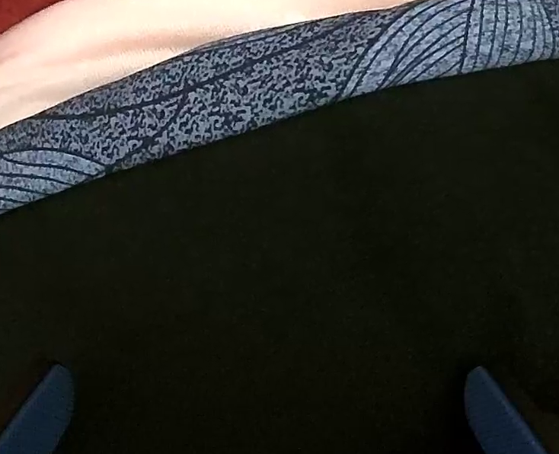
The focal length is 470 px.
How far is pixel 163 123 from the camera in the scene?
0.148 metres

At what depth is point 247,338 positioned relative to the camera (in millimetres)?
124

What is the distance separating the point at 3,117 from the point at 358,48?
15.5 cm

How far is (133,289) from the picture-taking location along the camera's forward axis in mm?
135

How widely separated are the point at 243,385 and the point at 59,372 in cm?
4.8

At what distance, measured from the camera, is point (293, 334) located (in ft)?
0.403

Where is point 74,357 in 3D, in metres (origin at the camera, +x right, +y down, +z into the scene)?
(-0.063, 0.040, 0.130)

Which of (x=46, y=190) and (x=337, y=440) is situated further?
(x=46, y=190)

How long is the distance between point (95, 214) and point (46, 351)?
0.157ft

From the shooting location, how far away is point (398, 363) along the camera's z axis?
116 mm

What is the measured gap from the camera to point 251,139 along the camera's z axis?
146 mm

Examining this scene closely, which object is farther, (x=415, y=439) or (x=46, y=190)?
(x=46, y=190)

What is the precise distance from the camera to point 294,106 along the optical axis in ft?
0.480

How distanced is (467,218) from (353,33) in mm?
70

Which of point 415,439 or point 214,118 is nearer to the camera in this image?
point 415,439

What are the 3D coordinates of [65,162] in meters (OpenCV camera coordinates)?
(-0.075, -0.023, 0.151)

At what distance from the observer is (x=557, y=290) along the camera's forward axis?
11.5 centimetres

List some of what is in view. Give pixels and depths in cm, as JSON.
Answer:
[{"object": "peach cloth", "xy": [148, 11], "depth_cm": 17.0}, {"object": "black pants", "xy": [337, 279], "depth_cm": 12.7}, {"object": "blue patterned waistband", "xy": [184, 104], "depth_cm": 14.8}]
